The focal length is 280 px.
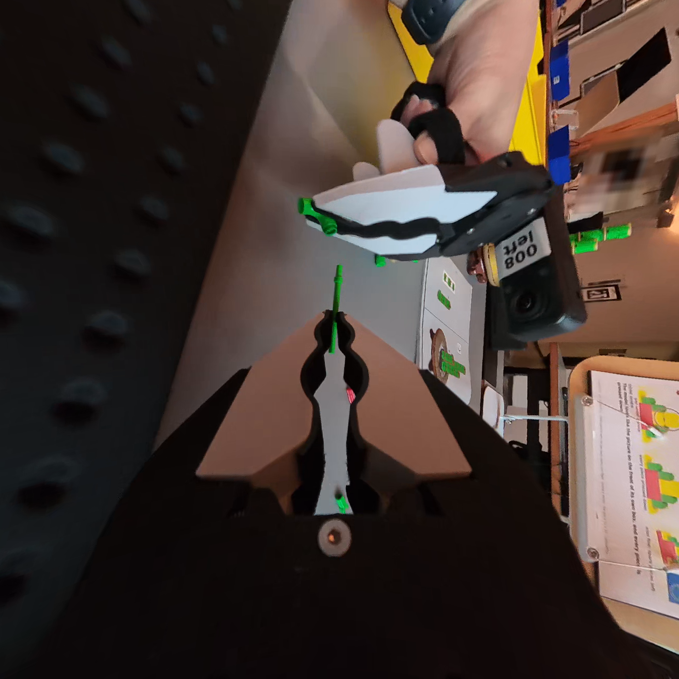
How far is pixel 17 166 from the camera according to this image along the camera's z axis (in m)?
0.076

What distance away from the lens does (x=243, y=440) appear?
0.236 feet

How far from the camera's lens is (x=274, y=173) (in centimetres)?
16.8

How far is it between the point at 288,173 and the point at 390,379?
151mm

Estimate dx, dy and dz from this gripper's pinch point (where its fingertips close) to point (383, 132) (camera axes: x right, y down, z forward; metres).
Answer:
(0.025, -0.100, 0.002)

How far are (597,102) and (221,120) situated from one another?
2.746 m

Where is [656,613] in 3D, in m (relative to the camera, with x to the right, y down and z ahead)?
(0.373, 0.323, 0.336)

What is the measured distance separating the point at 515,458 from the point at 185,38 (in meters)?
0.182

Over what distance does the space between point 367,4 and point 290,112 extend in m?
0.174

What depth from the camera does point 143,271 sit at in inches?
3.83

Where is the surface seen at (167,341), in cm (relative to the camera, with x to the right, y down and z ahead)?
(-6.3, 0.1, 10.4)

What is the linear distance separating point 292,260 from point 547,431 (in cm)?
192.1

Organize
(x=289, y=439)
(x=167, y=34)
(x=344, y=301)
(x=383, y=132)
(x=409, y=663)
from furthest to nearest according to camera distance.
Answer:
(x=344, y=301) > (x=383, y=132) > (x=167, y=34) > (x=289, y=439) > (x=409, y=663)

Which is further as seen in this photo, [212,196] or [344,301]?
[344,301]

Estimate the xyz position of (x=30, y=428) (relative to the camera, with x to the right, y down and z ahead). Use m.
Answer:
(-0.083, 0.024, 0.076)

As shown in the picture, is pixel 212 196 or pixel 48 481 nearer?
pixel 48 481

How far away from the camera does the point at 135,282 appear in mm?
96

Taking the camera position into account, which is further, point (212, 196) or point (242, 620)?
point (212, 196)

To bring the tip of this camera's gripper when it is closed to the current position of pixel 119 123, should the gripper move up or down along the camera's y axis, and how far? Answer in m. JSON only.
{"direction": "up", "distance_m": 0.058}

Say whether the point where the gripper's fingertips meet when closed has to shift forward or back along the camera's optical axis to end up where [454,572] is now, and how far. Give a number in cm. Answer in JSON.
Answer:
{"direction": "back", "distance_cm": 10.7}

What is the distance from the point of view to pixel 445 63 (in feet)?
0.619

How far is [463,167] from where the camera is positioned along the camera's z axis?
145 mm

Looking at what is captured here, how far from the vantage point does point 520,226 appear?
0.684 feet

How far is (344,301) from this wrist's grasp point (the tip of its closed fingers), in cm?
6.3

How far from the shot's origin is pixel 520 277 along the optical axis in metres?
0.202

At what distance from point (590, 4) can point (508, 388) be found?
3.858m

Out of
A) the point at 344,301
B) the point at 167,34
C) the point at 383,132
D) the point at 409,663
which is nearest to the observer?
the point at 409,663
